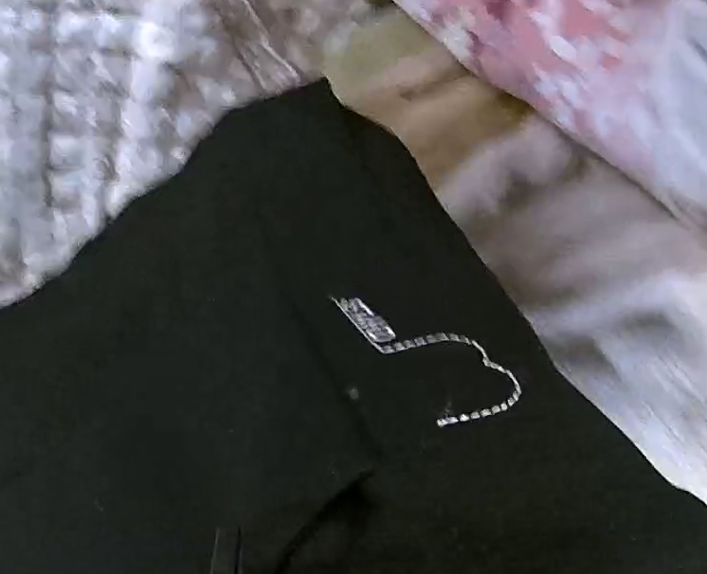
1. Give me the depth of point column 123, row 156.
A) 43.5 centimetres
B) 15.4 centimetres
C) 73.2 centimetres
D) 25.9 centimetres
A
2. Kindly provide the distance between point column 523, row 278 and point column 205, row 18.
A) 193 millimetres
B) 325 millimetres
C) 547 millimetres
B
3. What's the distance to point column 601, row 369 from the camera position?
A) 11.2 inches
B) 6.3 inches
B
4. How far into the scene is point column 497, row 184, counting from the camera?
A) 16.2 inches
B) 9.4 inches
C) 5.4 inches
B
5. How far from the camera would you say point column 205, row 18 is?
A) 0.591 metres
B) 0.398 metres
B
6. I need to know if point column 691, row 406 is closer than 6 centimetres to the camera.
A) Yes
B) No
B
